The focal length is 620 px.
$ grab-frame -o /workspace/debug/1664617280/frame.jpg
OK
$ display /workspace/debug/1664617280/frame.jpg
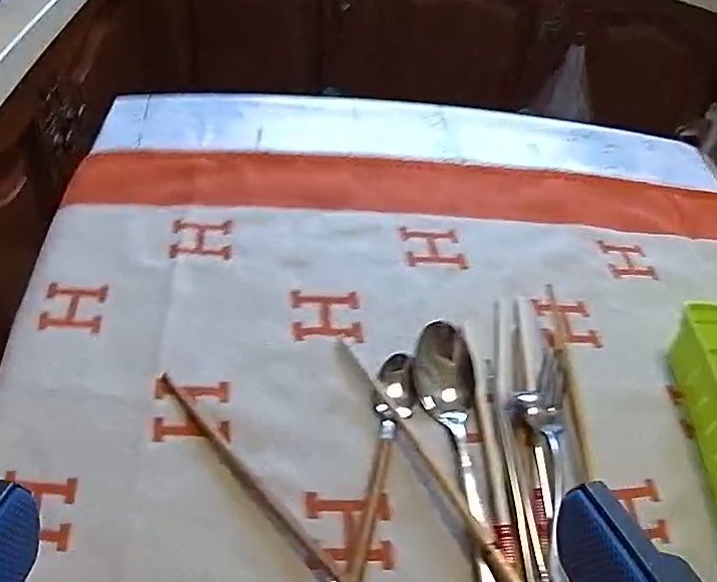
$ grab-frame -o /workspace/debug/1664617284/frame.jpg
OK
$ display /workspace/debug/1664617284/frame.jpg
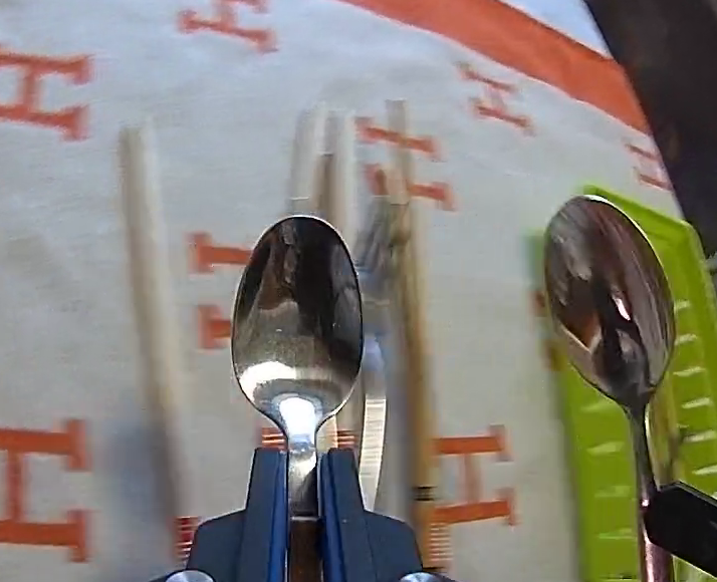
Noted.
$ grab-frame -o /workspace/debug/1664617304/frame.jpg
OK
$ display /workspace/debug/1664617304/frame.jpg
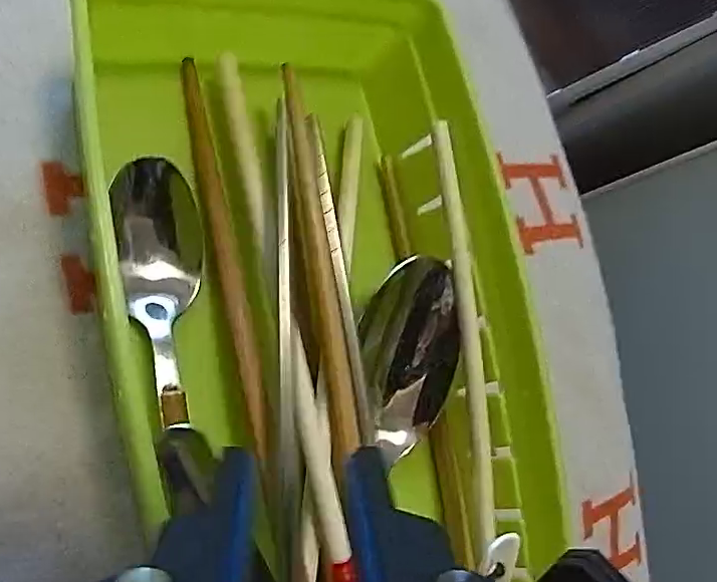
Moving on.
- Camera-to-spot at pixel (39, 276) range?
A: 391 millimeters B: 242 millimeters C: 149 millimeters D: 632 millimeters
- C
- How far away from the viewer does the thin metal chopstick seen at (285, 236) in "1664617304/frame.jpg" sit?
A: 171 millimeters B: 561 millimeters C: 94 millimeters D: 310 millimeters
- A
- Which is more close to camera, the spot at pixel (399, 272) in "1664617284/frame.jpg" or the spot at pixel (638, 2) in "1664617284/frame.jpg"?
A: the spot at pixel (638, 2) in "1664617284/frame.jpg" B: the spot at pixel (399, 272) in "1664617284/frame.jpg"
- B
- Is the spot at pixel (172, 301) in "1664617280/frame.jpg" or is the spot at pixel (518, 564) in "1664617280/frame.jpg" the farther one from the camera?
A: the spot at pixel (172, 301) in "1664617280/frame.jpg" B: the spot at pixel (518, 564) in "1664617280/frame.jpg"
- A
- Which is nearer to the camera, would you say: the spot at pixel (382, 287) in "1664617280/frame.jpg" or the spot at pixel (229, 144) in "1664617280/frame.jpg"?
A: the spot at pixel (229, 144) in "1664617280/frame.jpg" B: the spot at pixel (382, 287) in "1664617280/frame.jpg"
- B
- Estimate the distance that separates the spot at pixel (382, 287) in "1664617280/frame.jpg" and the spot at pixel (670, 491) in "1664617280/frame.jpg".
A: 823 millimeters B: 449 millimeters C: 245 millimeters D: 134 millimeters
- C
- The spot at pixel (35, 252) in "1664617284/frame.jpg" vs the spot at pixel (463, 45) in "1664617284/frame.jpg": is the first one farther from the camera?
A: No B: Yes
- A
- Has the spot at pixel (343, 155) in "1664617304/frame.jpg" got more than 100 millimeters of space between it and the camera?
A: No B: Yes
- B
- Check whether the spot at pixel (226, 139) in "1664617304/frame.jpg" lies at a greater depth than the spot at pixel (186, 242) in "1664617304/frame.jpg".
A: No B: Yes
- B
